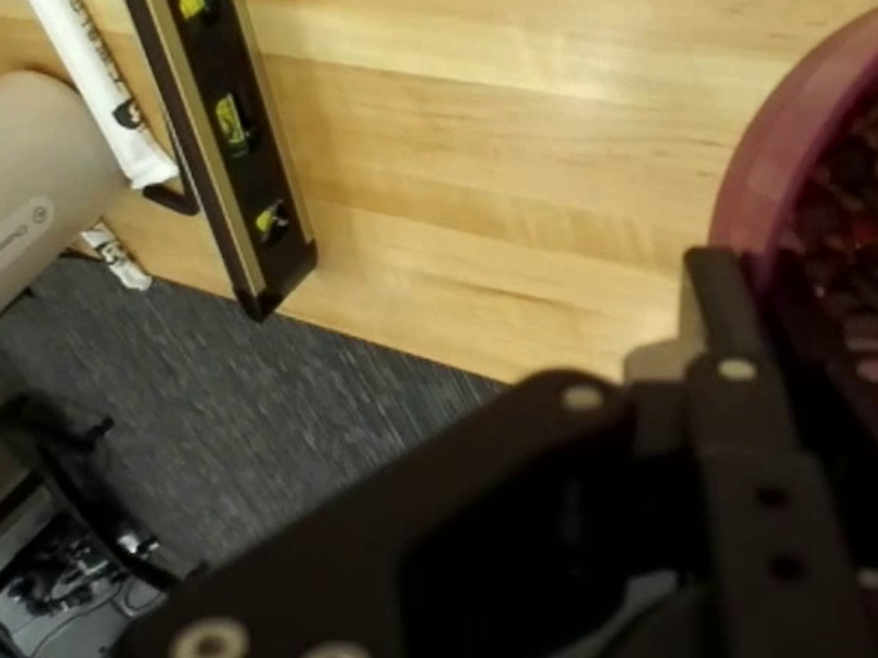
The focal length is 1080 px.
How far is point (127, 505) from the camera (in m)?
4.909
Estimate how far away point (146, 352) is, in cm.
362.6
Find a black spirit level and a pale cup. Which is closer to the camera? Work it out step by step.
Black spirit level: at (206, 72), depth ~ 43.1 cm
Pale cup: at (0, 181), depth ~ 50.5 cm
Depths: 43.1 < 50.5
Closer to the camera: black spirit level
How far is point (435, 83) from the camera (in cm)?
41.1
